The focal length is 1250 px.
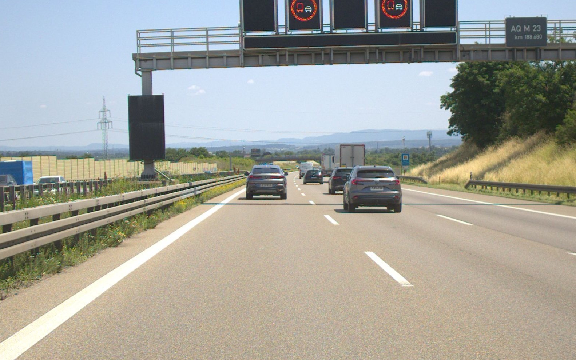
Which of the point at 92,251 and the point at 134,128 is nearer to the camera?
the point at 92,251

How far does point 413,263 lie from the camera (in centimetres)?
1930

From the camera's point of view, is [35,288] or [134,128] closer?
[35,288]

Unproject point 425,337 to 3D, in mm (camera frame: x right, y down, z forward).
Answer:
(1226, 1391, 11083)

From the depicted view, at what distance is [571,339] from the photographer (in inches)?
433

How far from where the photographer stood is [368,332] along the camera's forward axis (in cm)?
1136

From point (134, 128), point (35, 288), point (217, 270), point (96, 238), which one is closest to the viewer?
point (35, 288)

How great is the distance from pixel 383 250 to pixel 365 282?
238 inches

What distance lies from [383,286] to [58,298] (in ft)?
13.6

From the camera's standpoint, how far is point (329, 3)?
51.9 m

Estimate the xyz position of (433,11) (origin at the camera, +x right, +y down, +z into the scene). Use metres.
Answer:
(6.09, -7.00, 52.09)

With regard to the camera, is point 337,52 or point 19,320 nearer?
point 19,320

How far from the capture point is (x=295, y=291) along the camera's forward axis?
587 inches

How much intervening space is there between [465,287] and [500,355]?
5.57 meters

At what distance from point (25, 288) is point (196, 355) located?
5649mm

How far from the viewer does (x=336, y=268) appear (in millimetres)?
18376

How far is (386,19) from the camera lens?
5272 centimetres

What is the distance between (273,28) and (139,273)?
118 feet

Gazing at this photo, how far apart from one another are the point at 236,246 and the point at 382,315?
10.8 metres

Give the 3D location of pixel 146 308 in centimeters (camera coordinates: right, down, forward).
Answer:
(-149, 134, 1311)

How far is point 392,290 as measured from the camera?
1510 cm

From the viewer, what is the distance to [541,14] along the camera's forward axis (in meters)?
52.7

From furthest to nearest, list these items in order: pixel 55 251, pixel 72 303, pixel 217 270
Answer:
pixel 55 251 → pixel 217 270 → pixel 72 303
